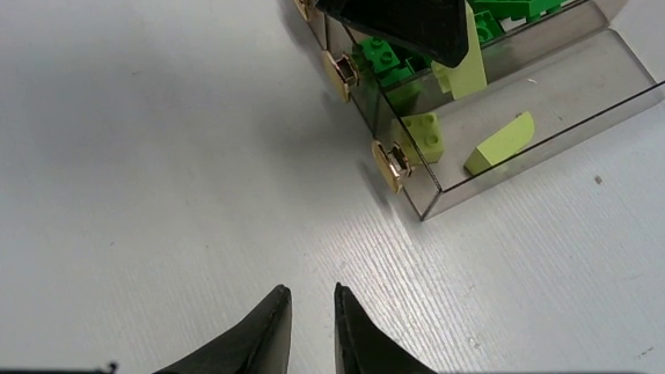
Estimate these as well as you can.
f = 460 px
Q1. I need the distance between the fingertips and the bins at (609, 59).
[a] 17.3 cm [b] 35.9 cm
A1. [b]

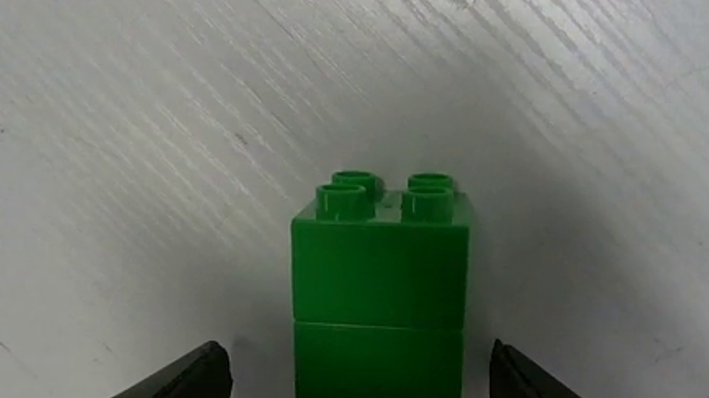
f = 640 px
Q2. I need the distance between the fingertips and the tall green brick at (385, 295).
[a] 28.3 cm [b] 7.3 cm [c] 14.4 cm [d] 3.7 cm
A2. [d]

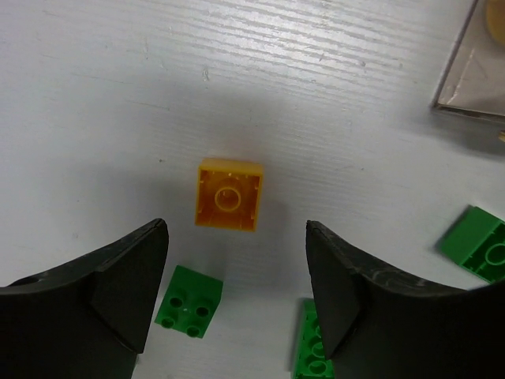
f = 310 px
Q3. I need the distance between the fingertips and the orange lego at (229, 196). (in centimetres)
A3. 1.9 cm

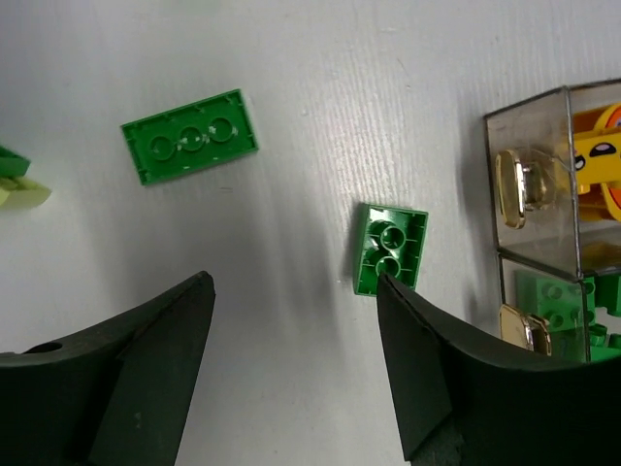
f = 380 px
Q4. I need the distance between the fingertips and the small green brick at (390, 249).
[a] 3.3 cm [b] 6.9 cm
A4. [b]

